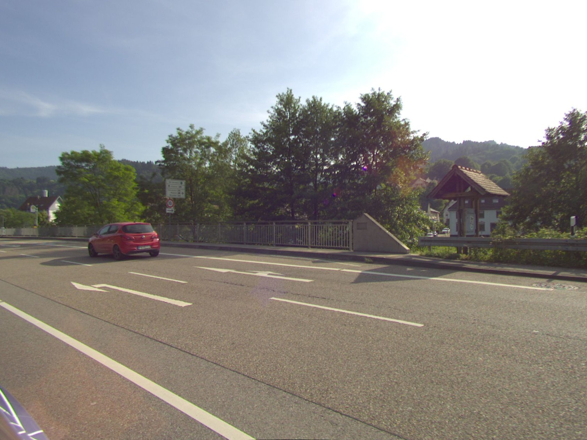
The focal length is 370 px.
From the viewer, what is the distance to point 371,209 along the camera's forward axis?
22.2 m

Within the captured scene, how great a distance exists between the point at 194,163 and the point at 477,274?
2707 cm

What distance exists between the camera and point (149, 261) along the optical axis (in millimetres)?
14144

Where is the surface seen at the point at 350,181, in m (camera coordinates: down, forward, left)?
(-3.07, 30.03, -4.71)

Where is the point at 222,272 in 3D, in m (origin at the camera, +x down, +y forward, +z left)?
(1.48, 10.63, 2.06)

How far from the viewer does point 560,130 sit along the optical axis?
22279mm

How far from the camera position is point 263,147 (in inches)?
1098

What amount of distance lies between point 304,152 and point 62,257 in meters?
15.6

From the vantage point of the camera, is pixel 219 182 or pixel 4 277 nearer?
pixel 4 277

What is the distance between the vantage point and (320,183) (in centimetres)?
2625

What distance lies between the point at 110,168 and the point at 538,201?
40.9 metres

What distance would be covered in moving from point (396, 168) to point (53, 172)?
36.4 meters

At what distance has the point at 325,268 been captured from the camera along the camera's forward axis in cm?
1095

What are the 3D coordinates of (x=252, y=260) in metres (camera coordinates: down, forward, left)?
(1.46, 13.69, 1.51)

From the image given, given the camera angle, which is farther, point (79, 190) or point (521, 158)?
point (79, 190)

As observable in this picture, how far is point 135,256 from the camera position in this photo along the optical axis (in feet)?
43.6

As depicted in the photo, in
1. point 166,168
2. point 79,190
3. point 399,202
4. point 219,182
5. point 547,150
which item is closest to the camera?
point 399,202

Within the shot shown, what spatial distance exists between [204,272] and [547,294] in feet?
27.1

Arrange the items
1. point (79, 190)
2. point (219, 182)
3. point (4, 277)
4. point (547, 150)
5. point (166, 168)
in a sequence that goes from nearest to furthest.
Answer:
point (4, 277) → point (547, 150) → point (219, 182) → point (166, 168) → point (79, 190)

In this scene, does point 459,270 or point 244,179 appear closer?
point 459,270

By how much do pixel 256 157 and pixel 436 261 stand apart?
1867cm

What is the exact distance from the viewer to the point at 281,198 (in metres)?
24.0

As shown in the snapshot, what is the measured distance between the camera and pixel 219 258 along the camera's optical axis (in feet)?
48.4
